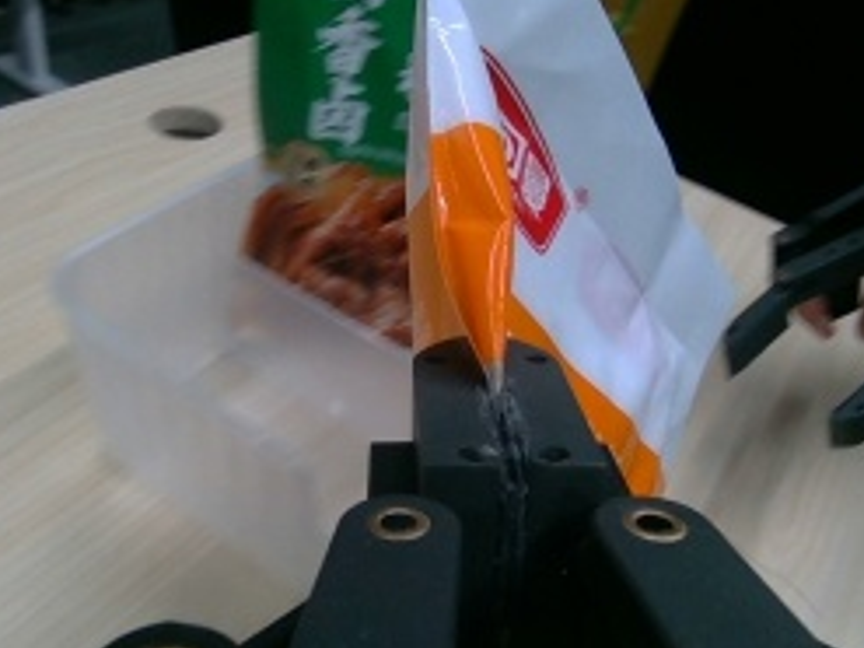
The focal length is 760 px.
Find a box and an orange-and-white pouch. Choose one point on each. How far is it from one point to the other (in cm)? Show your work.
Box: pixel (250, 390), depth ≈ 35.7 cm
Orange-and-white pouch: pixel (564, 260), depth ≈ 15.9 cm
Difference in the image plane ≈ 11.4 cm
Depth difference = 35.7 − 15.9 = 19.8 cm
Straight-line distance = √(difference in the image plane² + depth difference²) = √(11.4² + 19.8²) = 22.8 cm
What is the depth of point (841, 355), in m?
0.48
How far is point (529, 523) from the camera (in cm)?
8.1
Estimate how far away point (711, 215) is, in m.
0.58
